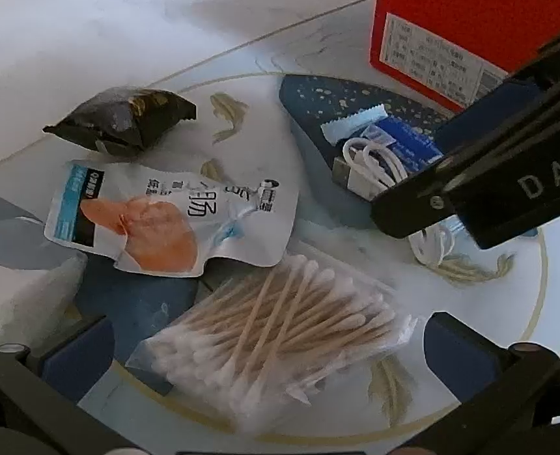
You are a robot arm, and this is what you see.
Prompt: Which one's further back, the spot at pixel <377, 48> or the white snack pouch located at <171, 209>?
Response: the spot at pixel <377, 48>

